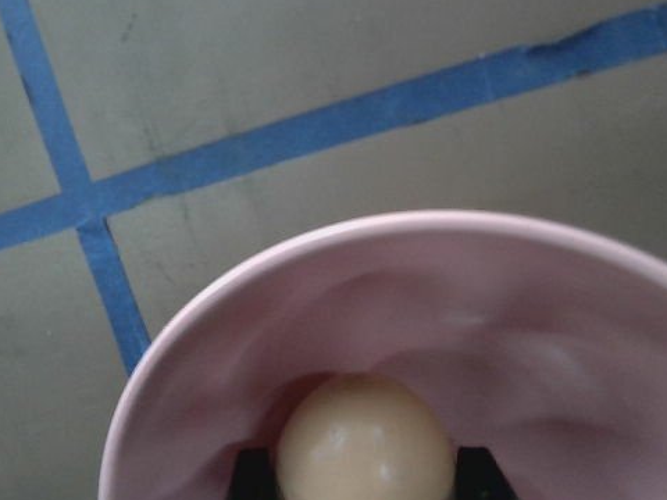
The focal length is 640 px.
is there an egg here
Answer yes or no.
Yes.
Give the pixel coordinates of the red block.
I can't tell, because I don't see any red block.
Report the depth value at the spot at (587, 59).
It's roughly 14.0 centimetres from the lens.
